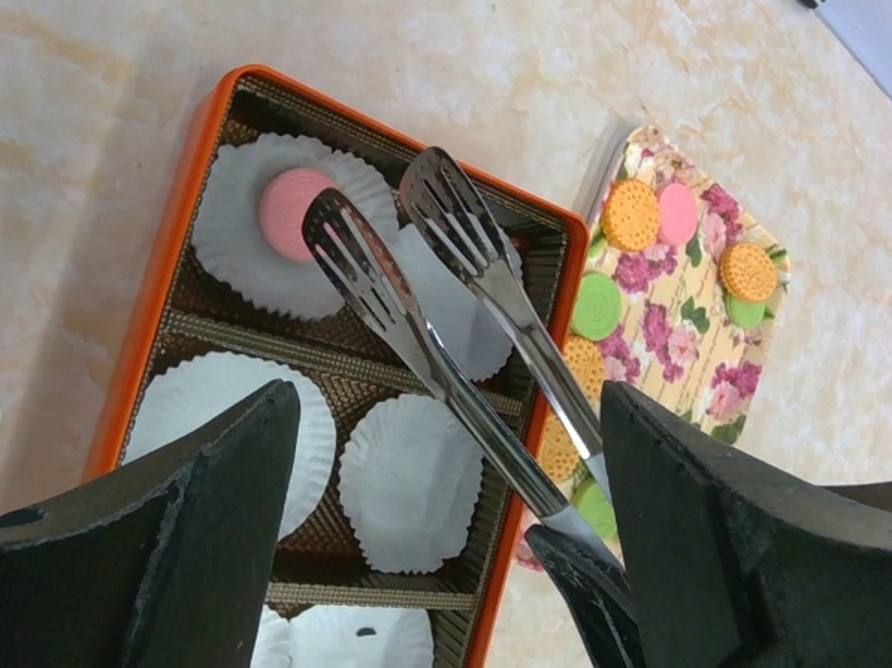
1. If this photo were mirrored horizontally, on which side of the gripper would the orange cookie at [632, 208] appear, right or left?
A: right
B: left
B
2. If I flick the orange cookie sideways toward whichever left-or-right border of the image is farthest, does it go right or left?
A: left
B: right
A
